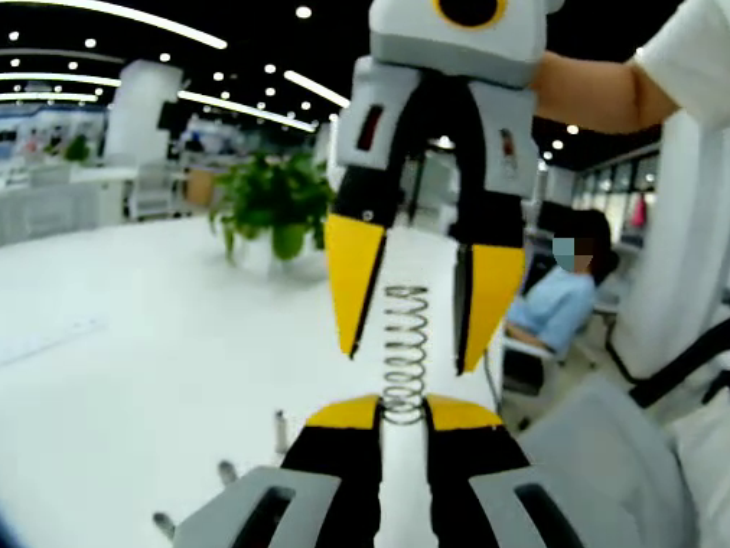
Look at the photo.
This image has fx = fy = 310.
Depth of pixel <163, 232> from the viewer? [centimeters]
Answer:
Roughly 85.4 cm.
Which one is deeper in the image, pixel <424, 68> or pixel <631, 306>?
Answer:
That would be pixel <631, 306>.
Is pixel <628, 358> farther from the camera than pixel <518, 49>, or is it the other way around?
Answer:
Pixel <628, 358>, by depth.
